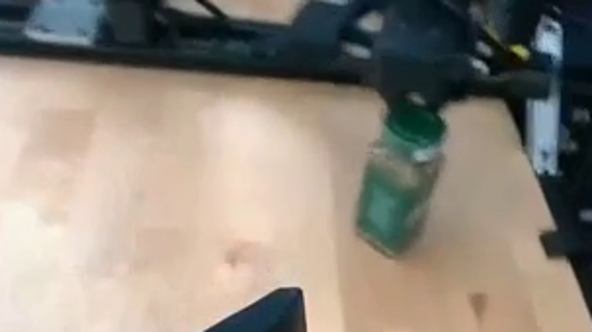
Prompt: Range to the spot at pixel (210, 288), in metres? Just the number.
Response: 0.44

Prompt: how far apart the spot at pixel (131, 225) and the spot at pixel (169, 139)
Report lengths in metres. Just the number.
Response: 0.10

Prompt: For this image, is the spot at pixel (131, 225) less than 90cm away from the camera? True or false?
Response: true

